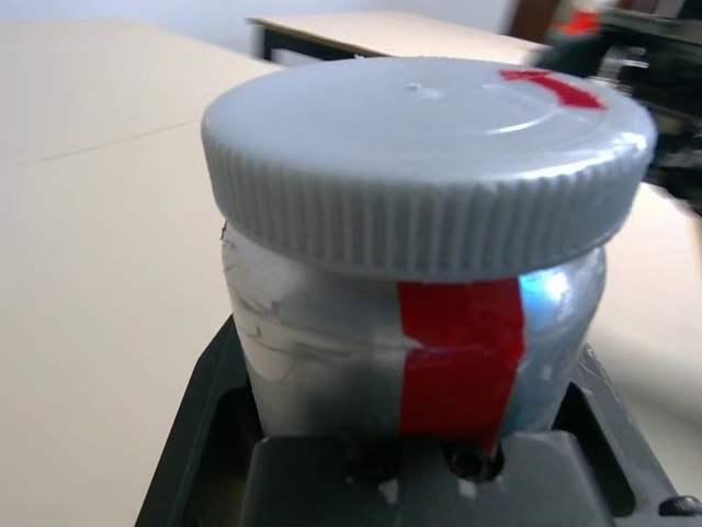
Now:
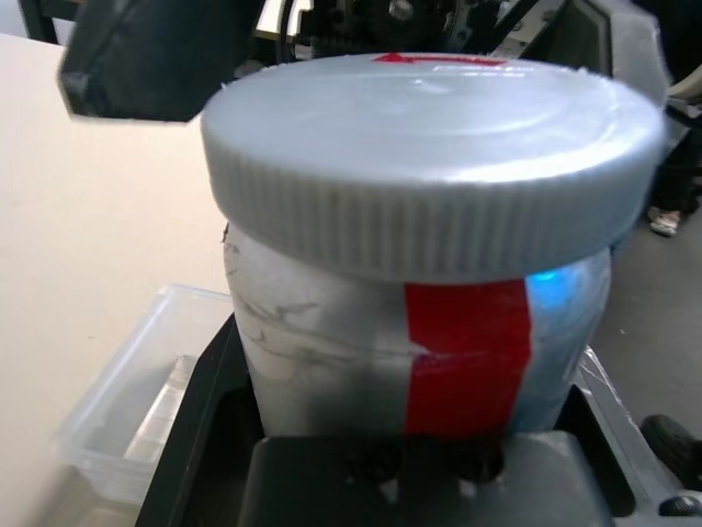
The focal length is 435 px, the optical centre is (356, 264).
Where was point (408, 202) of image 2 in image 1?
moved
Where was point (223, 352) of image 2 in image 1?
on the gripper
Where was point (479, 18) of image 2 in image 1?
out of view
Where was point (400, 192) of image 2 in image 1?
moved
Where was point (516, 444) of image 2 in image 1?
on the gripper
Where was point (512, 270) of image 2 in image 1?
on the gripper
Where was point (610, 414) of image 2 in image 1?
on the gripper
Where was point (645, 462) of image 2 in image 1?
on the gripper
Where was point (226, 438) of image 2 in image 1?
on the gripper
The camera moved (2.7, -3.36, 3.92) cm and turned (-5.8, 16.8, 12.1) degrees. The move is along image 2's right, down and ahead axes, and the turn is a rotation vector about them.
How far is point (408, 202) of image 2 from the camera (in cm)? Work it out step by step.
Same point in image 1: it moved, so can't triangulate
Estimated depth ≈ 4.8 cm
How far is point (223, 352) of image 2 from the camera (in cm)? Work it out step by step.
Same point in image 1: it moves with the camera, so can't triangulate
Estimated depth ≈ 9.2 cm
